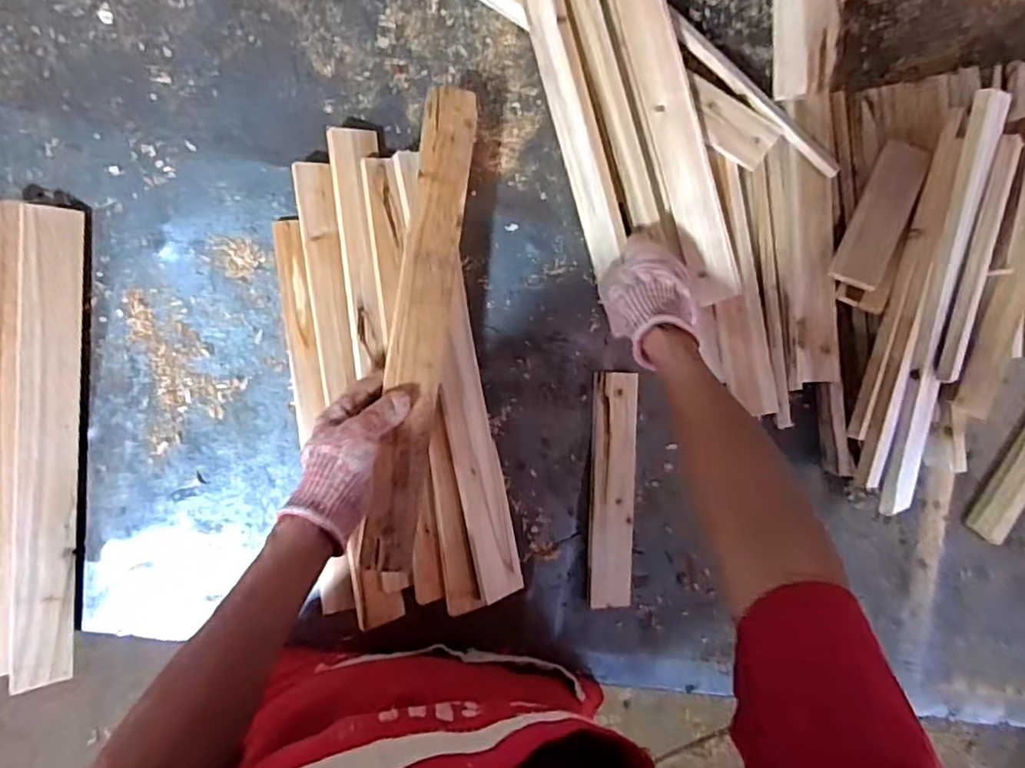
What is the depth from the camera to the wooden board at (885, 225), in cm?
65.0
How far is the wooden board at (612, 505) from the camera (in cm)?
69.3
